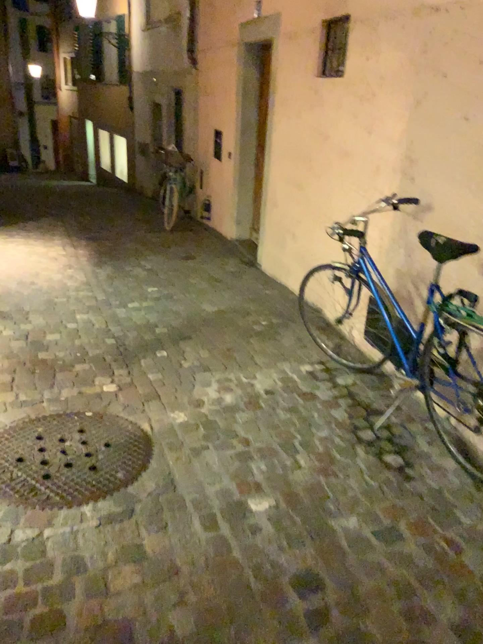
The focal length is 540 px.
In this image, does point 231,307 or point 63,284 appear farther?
point 63,284

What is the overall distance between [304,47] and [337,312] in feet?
7.12

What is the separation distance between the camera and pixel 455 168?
8.03 ft

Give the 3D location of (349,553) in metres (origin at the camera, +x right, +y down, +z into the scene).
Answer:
(0.36, 0.78, 1.76)

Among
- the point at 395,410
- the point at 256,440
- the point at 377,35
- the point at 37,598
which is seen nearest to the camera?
the point at 37,598

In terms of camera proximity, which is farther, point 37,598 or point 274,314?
point 274,314

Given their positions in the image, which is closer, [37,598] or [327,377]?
[37,598]

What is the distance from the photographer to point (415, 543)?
1826 mm

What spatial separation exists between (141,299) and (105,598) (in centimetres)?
291

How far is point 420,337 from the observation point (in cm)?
258

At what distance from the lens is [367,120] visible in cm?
326

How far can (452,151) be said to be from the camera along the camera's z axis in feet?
8.09

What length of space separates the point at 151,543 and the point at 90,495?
14.2 inches

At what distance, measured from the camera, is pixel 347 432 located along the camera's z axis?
2.48 meters

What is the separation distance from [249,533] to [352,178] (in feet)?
8.03

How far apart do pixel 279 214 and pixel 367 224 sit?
1964 mm

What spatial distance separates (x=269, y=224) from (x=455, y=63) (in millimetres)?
2641

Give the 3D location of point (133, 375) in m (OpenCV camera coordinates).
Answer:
(-0.60, 0.34, 3.00)

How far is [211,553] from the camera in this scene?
1.73 metres

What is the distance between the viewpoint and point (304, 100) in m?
4.26

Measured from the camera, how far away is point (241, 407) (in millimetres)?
2691

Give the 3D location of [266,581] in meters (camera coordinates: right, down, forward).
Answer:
(0.08, 0.81, 1.63)

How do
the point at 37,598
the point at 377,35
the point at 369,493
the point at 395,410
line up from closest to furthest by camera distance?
the point at 37,598 → the point at 369,493 → the point at 395,410 → the point at 377,35
